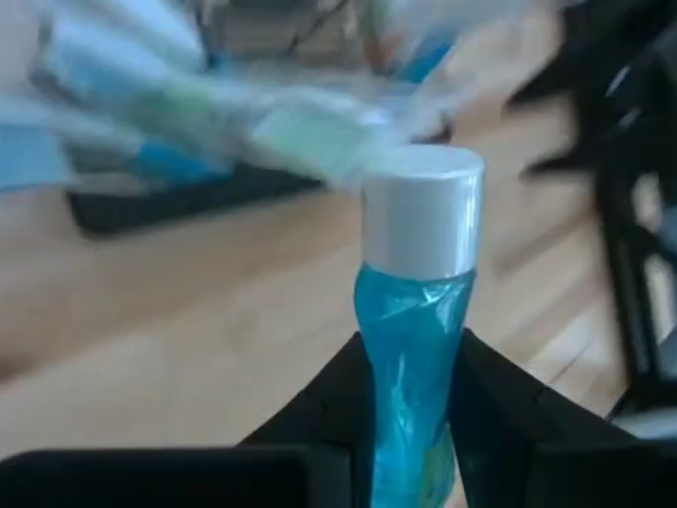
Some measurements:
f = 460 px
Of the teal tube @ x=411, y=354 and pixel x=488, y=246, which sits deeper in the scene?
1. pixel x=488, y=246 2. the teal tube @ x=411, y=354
1
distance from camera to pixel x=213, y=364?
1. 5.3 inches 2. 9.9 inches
2
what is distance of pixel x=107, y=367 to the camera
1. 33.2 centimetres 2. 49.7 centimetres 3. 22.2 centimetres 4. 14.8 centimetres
3
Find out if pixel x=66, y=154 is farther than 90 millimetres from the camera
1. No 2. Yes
2
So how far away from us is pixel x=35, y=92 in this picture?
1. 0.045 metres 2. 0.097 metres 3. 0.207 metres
3
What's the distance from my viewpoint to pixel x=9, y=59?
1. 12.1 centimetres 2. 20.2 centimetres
2
